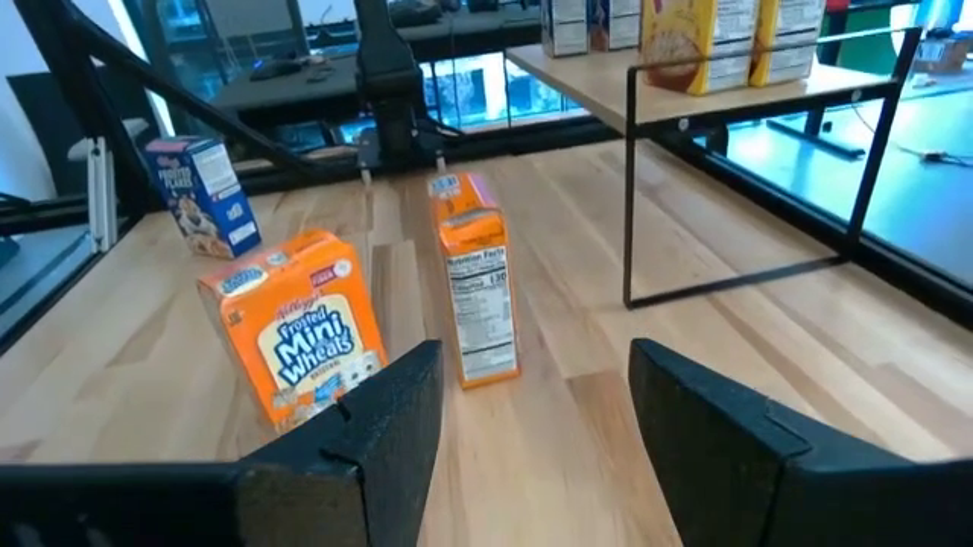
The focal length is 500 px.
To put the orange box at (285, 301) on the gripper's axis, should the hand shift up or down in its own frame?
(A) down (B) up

A

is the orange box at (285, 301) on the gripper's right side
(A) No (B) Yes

A

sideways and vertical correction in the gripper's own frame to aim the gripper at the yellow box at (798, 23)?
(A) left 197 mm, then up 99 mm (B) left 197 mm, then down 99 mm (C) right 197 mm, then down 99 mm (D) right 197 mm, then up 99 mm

D

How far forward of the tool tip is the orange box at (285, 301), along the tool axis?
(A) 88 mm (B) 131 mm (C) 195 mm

B

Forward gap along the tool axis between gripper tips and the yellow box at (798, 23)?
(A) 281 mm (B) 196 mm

A

